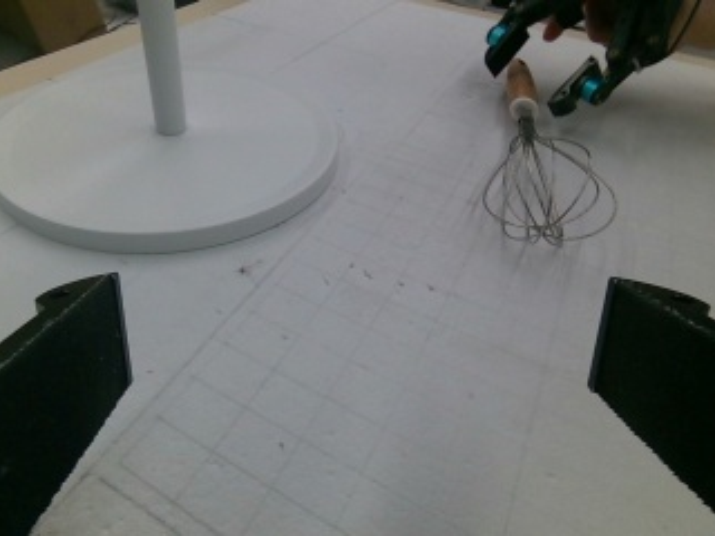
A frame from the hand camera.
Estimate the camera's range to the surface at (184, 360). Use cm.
Around 18.2cm

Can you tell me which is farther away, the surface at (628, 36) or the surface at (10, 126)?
The surface at (628, 36)

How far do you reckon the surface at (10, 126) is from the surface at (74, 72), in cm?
Around 12.1cm

